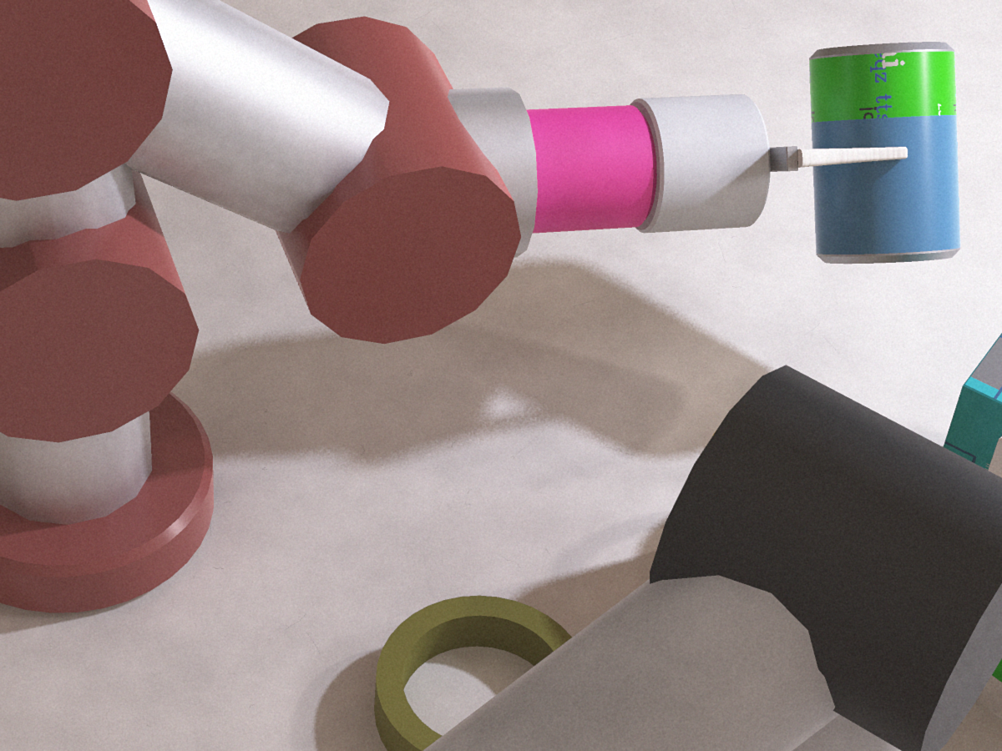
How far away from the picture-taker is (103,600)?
1.063m

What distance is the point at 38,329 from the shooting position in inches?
37.15

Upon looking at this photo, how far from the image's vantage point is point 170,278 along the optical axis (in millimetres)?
956

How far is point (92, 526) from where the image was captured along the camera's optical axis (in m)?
1.063

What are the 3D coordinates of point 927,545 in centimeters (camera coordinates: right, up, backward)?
(10.8, -4.3, -55.8)

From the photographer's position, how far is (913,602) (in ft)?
1.820

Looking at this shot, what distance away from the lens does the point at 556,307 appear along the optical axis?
1.248 meters

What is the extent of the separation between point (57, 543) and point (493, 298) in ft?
1.021

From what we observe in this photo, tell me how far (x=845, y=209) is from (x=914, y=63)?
0.265 ft

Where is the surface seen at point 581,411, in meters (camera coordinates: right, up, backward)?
(0.044, -0.020, -1.191)

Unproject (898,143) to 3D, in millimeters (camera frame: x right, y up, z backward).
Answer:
(199, 116, -1103)

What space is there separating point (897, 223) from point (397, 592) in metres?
0.312

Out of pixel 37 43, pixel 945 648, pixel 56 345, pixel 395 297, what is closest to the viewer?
pixel 945 648

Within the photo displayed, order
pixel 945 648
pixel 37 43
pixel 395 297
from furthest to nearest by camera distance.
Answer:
pixel 395 297
pixel 37 43
pixel 945 648

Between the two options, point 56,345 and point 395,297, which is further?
point 395,297

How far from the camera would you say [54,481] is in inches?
41.00

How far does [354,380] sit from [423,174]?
0.737 ft

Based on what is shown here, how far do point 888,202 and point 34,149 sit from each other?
44.4cm

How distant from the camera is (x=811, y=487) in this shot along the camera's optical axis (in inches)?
22.45

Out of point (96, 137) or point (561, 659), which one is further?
point (96, 137)

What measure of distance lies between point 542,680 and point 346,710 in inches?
18.46

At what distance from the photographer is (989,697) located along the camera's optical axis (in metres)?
1.063

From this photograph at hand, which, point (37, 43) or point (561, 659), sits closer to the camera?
point (561, 659)
